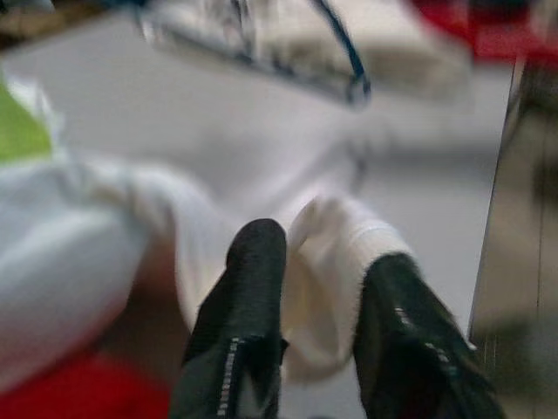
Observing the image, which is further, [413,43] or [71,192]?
[413,43]

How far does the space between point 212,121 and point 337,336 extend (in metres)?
0.288

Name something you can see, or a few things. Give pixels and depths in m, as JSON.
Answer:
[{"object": "white cloth", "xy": [336, 262], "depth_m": 0.083}]

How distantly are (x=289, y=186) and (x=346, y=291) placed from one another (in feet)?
0.648

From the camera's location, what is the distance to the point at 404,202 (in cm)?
25.5

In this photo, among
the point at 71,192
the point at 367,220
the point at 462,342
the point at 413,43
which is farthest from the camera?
the point at 413,43

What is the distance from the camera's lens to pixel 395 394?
6.2 centimetres

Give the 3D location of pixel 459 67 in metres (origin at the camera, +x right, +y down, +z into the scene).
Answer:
(0.199, -0.157, 0.391)

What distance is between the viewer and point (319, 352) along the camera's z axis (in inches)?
3.35

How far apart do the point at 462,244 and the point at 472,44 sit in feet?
1.139

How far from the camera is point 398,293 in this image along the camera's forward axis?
63mm

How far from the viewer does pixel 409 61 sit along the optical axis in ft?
1.311

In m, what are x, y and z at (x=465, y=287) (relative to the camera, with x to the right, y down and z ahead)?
(0.107, 0.046, 0.204)

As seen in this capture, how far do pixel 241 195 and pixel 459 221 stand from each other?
0.503 ft

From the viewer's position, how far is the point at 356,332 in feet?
0.229

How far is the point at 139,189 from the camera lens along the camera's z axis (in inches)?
4.95

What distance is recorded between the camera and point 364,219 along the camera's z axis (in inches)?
3.37

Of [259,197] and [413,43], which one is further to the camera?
[413,43]
